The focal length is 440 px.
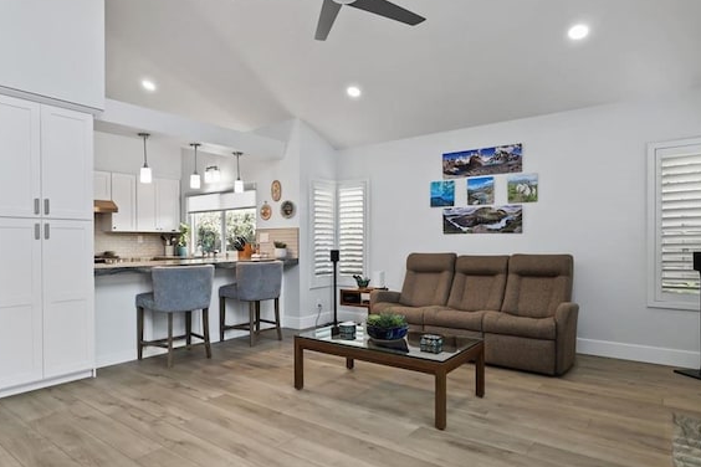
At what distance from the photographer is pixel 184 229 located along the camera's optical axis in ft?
25.1

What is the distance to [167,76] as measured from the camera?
554cm

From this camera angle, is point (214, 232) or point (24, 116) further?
point (214, 232)

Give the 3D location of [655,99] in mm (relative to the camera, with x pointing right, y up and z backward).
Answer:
(3005, 1314, -4497)

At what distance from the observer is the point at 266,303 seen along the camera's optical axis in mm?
6111

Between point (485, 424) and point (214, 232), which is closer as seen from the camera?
point (485, 424)

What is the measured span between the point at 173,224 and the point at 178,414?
5.64m

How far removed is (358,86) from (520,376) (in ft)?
11.7

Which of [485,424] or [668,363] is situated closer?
[485,424]

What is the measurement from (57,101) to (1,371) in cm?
217

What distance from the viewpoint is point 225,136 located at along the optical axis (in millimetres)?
5432

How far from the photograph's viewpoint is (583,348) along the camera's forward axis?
188 inches

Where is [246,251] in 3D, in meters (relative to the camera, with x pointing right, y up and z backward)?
(-1.49, -0.26, -6.32)

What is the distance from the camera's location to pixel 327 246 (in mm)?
6494

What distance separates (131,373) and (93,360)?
1.10 ft

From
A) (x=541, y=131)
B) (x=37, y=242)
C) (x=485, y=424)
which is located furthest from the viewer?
(x=541, y=131)

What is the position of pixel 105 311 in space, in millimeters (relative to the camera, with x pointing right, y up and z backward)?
(-2366, -749, -4198)

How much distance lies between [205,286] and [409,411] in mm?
2372

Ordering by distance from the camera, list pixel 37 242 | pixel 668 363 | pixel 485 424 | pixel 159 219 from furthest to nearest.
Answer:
pixel 159 219 > pixel 668 363 > pixel 37 242 > pixel 485 424

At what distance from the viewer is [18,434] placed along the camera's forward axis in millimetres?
2690

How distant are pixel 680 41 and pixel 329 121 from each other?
3.76 meters

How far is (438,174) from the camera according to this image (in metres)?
5.81

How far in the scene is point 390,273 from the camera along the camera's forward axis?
6.18m
